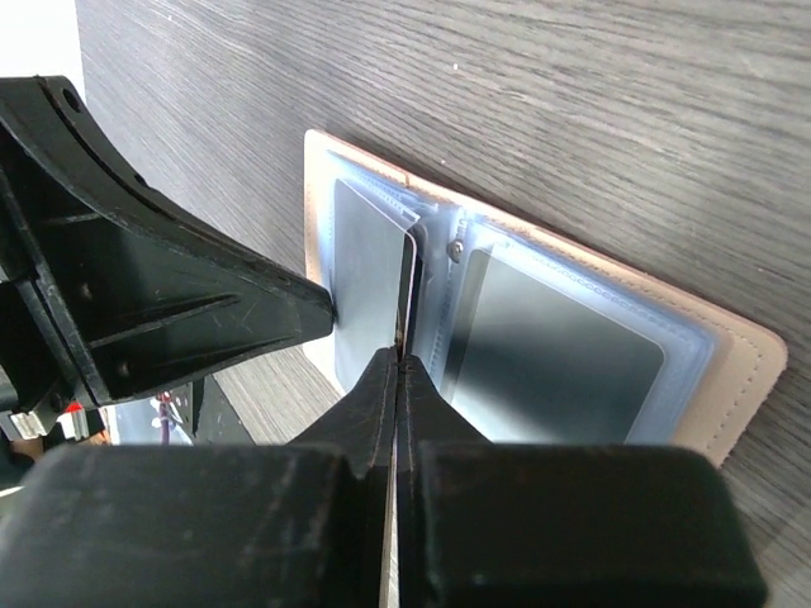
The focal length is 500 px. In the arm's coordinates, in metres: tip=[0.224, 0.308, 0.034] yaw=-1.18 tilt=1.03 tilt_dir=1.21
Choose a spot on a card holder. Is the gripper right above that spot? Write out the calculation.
Card holder: at (722, 366)
Going straight down, the gripper lands at: (432, 353)
Gap right in the picture ≈ 0.080 m
Gap up in the picture ≈ 0.020 m (as if seen from straight overhead; perspective puts the point's pixel below the landing spot)
Picture right, in the arm's axes = (cos(yaw), sin(yaw)) = (cos(-1.18), sin(-1.18)) = (0.381, -0.925)
Picture up, in the arm's axes = (-sin(yaw), cos(yaw)) = (0.925, 0.381)
Move = gap right × picture right + gap up × picture up = 0.080 × (0.381, -0.925) + 0.020 × (0.925, 0.381) = (0.049, -0.066) m
Goal = tip + move = (0.224, 0.308) + (0.049, -0.066) = (0.273, 0.242) m
Distance to move = √(0.049² + (-0.066)²) = 0.082 m
Lined up (within 0.02 m)? 0.082 ≥ 0.02, so no
